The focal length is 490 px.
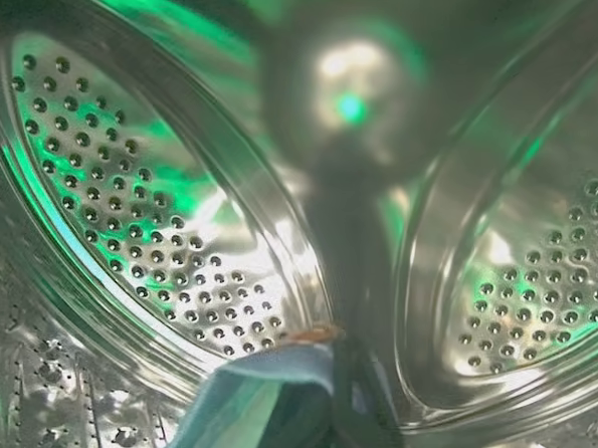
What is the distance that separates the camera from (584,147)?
27.1 cm

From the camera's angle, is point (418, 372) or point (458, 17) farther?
point (418, 372)

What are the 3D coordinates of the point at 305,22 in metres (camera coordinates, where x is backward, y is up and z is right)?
(-0.268, 0.106, 0.003)

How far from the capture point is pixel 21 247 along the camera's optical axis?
0.345 m

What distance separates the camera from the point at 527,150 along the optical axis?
275mm

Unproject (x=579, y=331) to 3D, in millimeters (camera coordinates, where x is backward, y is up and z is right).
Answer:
(-302, -71, 182)

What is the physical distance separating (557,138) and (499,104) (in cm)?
4.2

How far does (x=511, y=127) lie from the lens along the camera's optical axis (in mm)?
270

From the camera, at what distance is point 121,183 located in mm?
339

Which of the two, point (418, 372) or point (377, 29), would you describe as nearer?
point (377, 29)

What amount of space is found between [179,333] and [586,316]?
0.931 ft

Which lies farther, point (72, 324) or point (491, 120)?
point (72, 324)

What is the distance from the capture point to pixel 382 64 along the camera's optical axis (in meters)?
0.268

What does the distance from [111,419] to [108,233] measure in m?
0.126

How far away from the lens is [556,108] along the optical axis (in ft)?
0.876

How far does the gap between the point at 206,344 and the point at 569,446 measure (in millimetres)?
259

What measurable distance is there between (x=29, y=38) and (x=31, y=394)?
215 millimetres

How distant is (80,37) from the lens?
0.307 metres

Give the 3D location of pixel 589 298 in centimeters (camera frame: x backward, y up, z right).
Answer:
(-29.5, -4.8, 18.4)

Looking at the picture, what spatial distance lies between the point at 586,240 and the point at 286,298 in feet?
0.649

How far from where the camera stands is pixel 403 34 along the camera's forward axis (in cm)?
26.1
